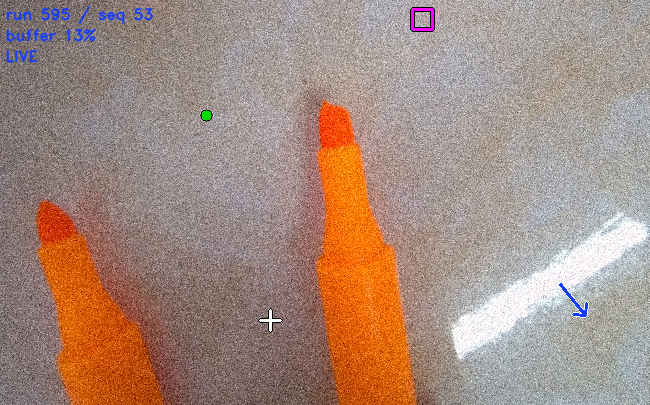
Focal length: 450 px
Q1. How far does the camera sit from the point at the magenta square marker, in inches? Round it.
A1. Around 3 in.

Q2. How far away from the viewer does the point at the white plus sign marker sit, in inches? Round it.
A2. Somewhere near 4 in.

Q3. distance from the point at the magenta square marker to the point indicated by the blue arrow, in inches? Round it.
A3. 3 in

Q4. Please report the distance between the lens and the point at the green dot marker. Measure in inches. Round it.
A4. The point at the green dot marker sits about 3 in away.

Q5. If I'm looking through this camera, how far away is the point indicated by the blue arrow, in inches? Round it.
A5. Its depth is about 4 in.

